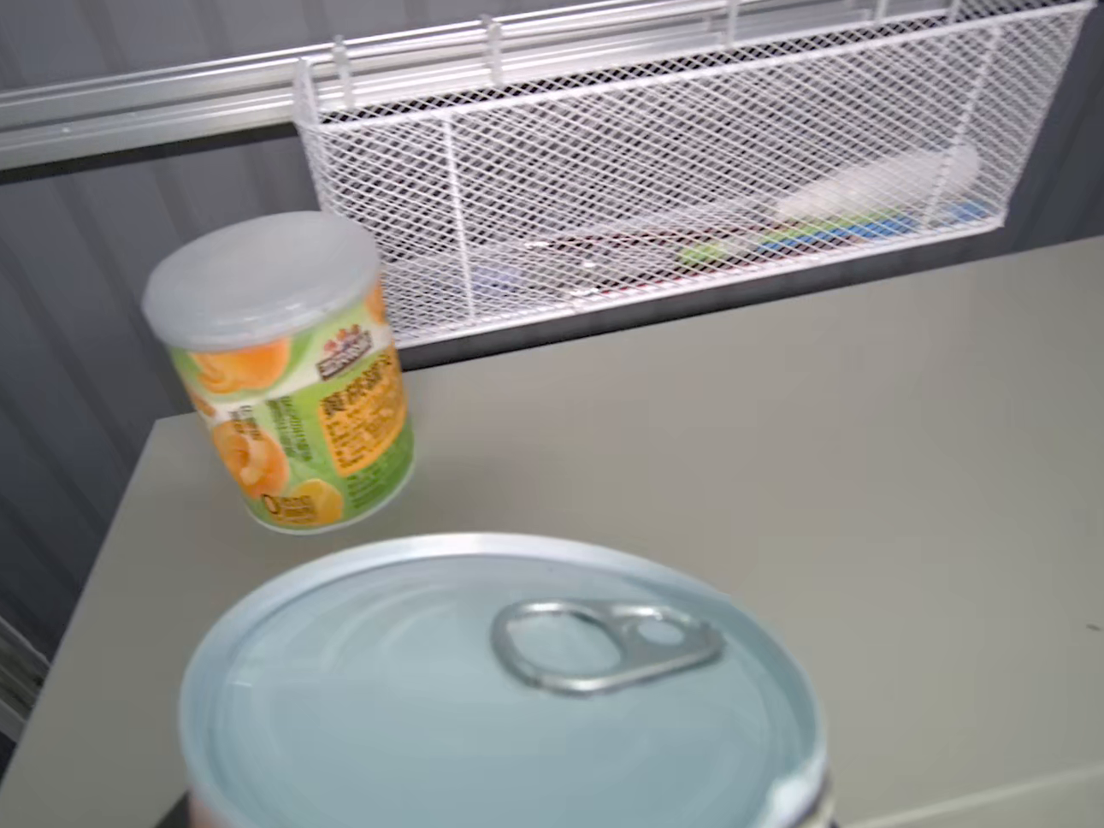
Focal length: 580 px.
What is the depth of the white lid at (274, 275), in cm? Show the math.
Physical size ≈ 7.2 cm
Endpoints: (145, 316), (375, 244)
Apparent size = √((375 − 145)² + (316 − 244)²) = 241 px
Depth = focal length × physical size ÷ apparent size = 580 × 7.2 ÷ 241 = 17.3 cm
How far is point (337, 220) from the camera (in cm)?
20.6
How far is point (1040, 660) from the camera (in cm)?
15.6
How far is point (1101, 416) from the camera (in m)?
0.216
